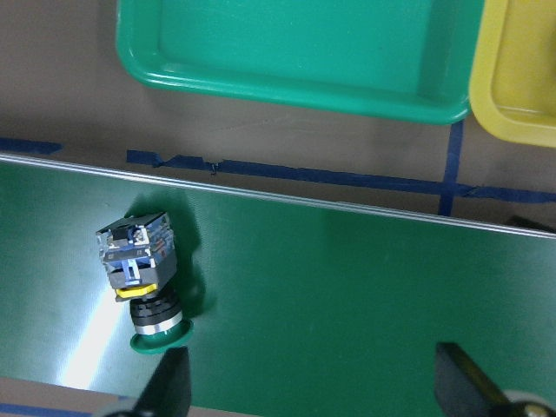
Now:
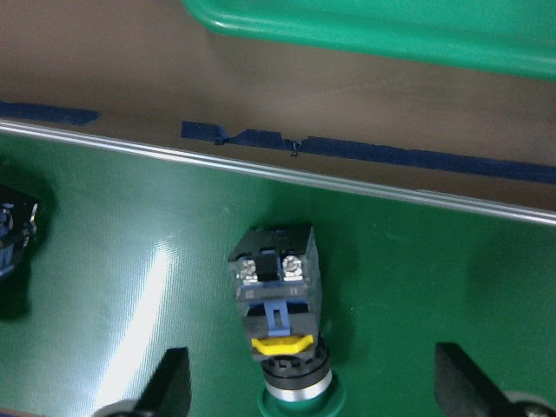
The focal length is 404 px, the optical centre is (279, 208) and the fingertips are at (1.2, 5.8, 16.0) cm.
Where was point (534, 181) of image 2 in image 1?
[388, 188]
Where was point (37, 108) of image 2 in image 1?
[13, 141]
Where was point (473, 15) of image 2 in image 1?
[334, 73]
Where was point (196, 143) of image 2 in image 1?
[138, 167]
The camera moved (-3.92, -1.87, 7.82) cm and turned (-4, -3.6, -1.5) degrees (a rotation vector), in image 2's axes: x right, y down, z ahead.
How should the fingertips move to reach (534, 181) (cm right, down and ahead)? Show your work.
Match in image 1: (388, 188)
Lens distortion: small
Without the rotation = (388, 188) rotated by (4, 3.6, 1.5) degrees = (417, 162)
Disparity in x = 417 − 534 = -117 px
Pixels from centre = 417 − 279 = 138 px
Depth = (focal length × move right − pixels from centre × move ahead) / disparity = (404 × (-3.92) − 138 × 7.82) / (-117) = (-1583.68 − 1079.16) / (-117) = -2662.84 / (-117) = 22.8 cm
Right of the camera = (x − centre x) × depth / focal length = (534 − 279) × 22.8 / 404 = 14.4 cm
Down from the camera = (y − centre y) × depth / focal length = (181 − 208) × 22.8 / 404 = -1.5 cm
Offset = (right, down, depth) − fingertips = (14.4, -1.5, 22.8) − (1.2, 5.8, 16.0) = (13.2, -7.3, 6.8) cm
Between the fingers? no
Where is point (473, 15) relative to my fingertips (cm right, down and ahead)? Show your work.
Match in image 1: (334, 73)
Lens distortion: small
Without the rotation = (334, 73) rotated by (4, 3.6, 1.5) degrees = (366, 41)
Disparity in x = 366 − 473 = -107 px
Pixels from centre = 366 − 279 = 87 px
Depth = (focal length × move right − pixels from centre × move ahead) / disparity = (404 × (-3.92) − 87 × 7.82) / (-107) = (-1583.68 − 680.34) / (-107) = -2264.02 / (-107) = 21.2 cm
Right of the camera = (x − centre x) × depth / focal length = (473 − 279) × 21.2 / 404 = 10.2 cm
Down from the camera = (y − centre y) × depth / focal length = (15 − 208) × 21.2 / 404 = -10.1 cm
Offset = (right, down, depth) − fingertips = (10.2, -10.1, 21.2) − (1.2, 5.8, 16.0) = (9.0, -15.9, 5.2) cm
Between the fingers? no
